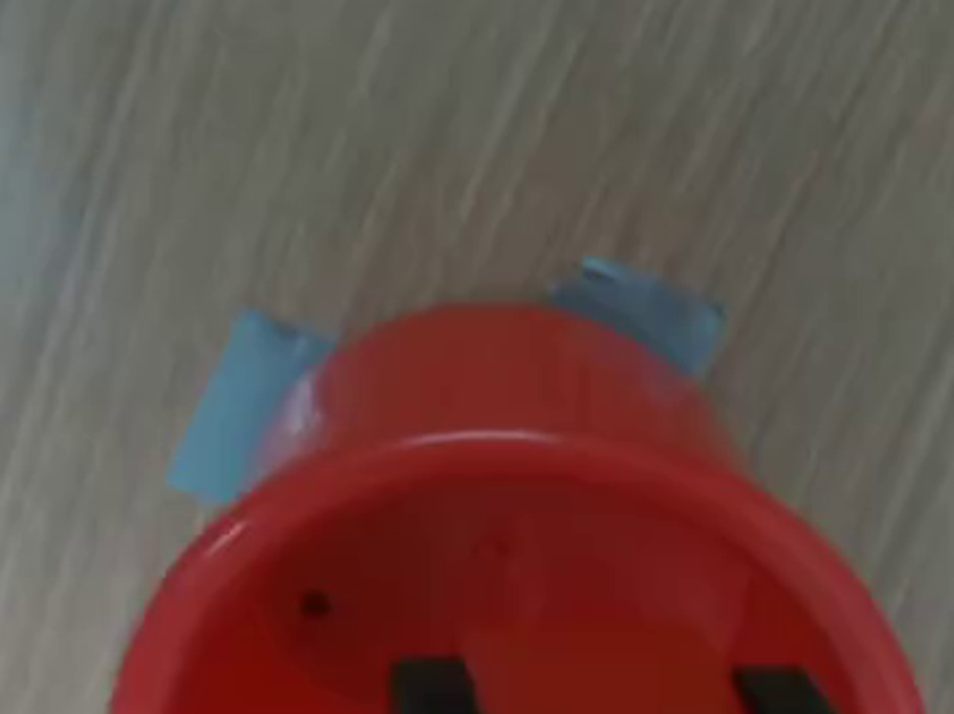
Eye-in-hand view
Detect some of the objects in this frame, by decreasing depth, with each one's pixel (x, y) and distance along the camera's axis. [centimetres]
1. blue tape: [263, 359], 25.9 cm
2. blue tape: [682, 327], 25.0 cm

